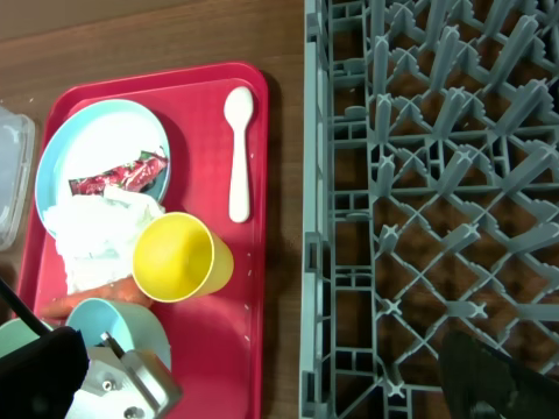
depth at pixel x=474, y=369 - 8 centimeters
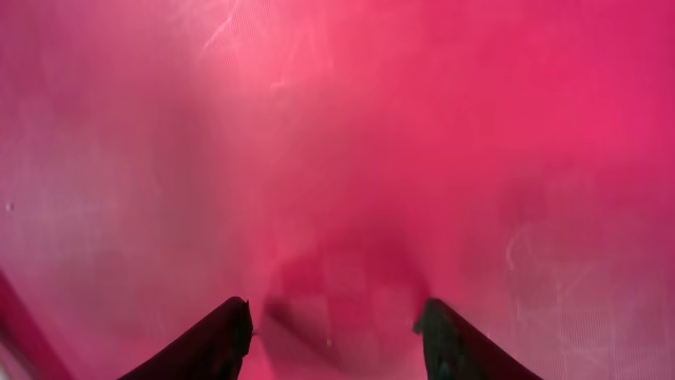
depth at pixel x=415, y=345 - 10 centimeters
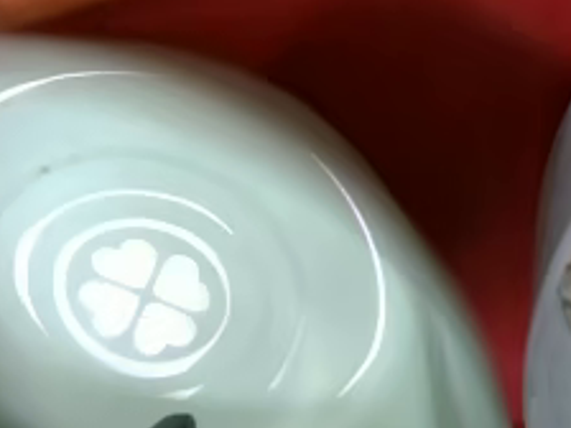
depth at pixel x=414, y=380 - 13 centimeters
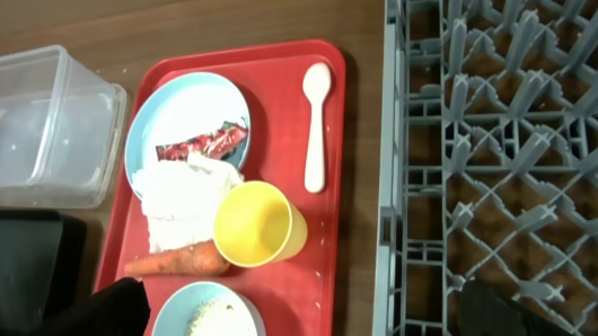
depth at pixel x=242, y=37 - 50 centimeters
